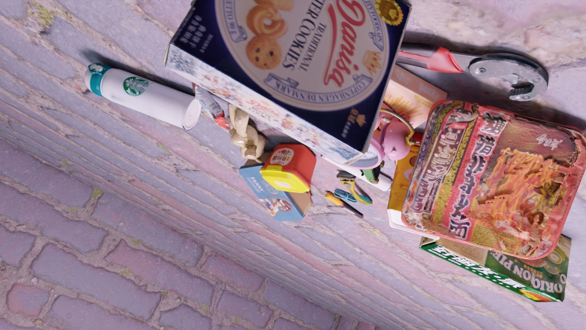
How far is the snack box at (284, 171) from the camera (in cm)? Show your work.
Opposite edges: (260, 168), (314, 168)
Real size across the line of sight: about 10.5 cm
Apparent size = 314 - 260 = 54 px
Focal length: about 420 px
Depth = focal length * real size / apparent size = 420 * 10.5 / 54 = 81.7 cm
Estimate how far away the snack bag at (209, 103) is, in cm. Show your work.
Opposite edges: (193, 82), (228, 129)
Real size across the line of sight: about 10.5 cm
Apparent size = sqrt((228 - 193)^2 + (129 - 82)^2) = 59 px
Depth = focal length * real size / apparent size = 420 * 10.5 / 59 = 74.7 cm
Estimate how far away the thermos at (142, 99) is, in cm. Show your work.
Opposite edges: (84, 73), (199, 116)
Real size across the line of sight: about 23.5 cm
Apparent size = sqrt((199 - 84)^2 + (116 - 73)^2) = 123 px
Depth = focal length * real size / apparent size = 420 * 23.5 / 123 = 80.2 cm
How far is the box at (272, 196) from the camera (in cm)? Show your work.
Opposite edges: (247, 160), (304, 217)
Real size across the line of sight: about 17.5 cm
Apparent size = sqrt((304 - 247)^2 + (217 - 160)^2) = 81 px
Depth = focal length * real size / apparent size = 420 * 17.5 / 81 = 90.7 cm
